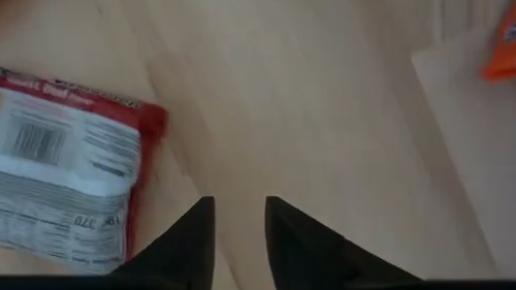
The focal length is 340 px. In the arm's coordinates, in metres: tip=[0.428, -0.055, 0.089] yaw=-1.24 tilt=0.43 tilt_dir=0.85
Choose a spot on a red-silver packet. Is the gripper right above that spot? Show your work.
Red-silver packet: at (42, 164)
Where the gripper would land: (267, 192)
Offset right in the picture ≈ -0.125 m
Offset up in the picture ≈ 0.018 m
Picture right, in the arm's axes = (cos(yaw), sin(yaw)) = (cos(-1.24), sin(-1.24)) = (0.325, -0.946)
Picture up, in the arm's axes = (-sin(yaw), cos(yaw)) = (0.946, 0.325)
Move = offset right × picture right + offset up × picture up = -0.125 × (0.325, -0.946) + 0.018 × (0.946, 0.325) = (-0.024, 0.124) m
Goal = tip + move = (0.428, -0.055) + (-0.024, 0.124) = (0.404, 0.069) m
Distance to move = √((-0.024)² + 0.124²) = 0.126 m
Lined up (within 0.02 m)? 0.126 ≥ 0.02, so no
